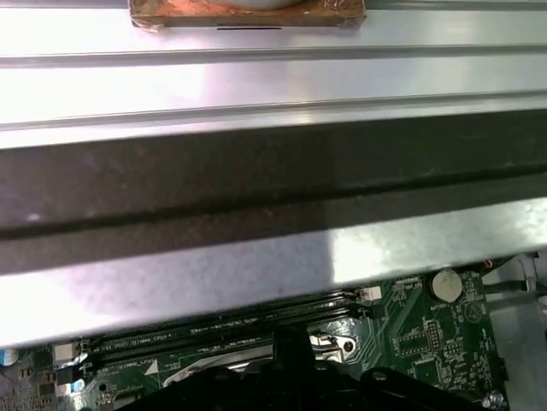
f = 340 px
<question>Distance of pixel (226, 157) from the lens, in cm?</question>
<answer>3.5</answer>
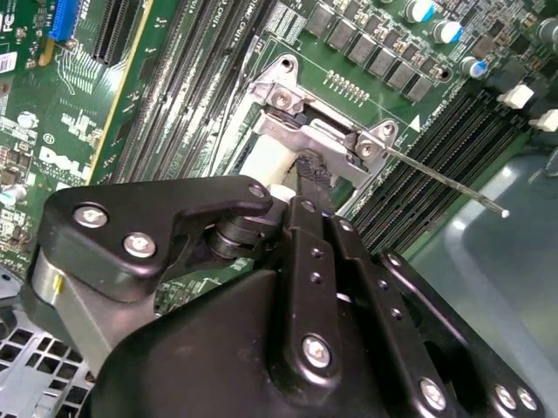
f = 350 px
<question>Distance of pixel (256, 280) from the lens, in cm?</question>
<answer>8.4</answer>
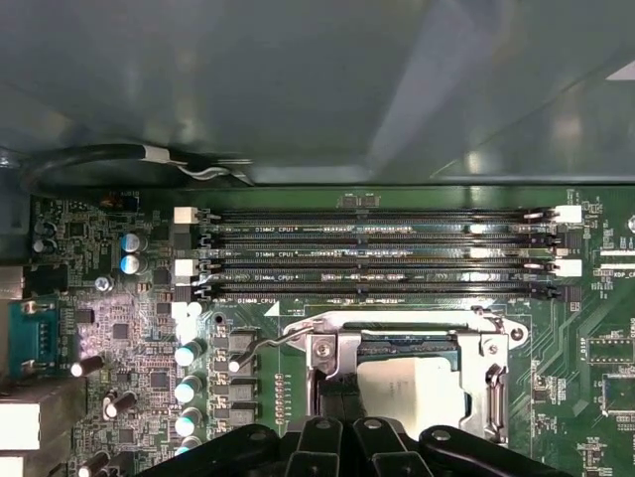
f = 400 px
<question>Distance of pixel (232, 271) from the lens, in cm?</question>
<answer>16.6</answer>
